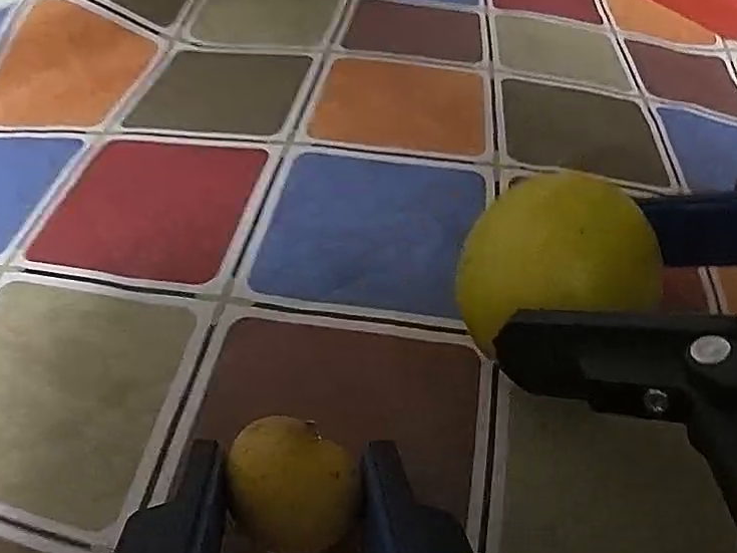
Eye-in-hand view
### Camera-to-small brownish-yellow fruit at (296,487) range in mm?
about 109 millimeters

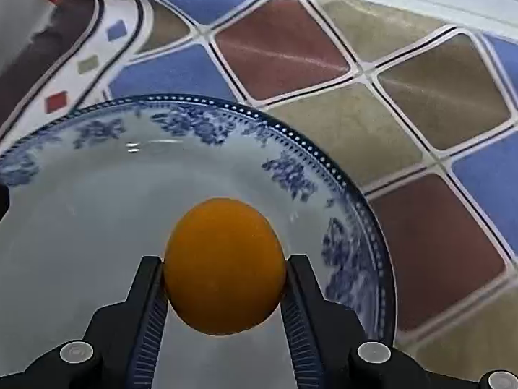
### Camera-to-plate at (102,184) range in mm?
about 224 millimeters

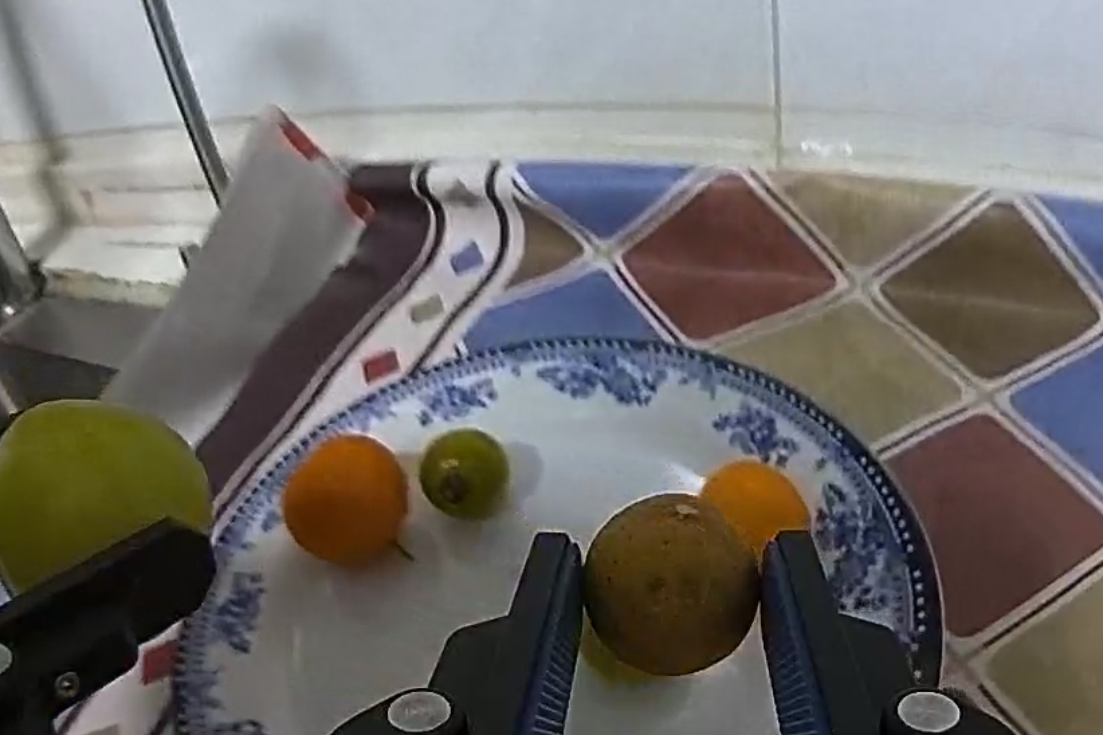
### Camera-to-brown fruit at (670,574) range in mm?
about 112 millimeters

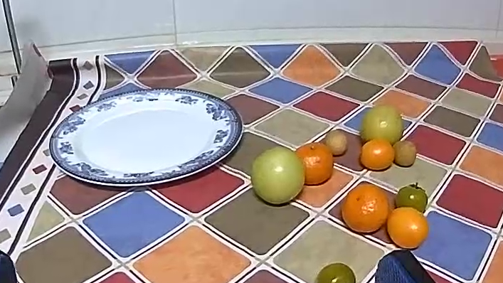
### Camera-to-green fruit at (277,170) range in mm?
about 370 millimeters

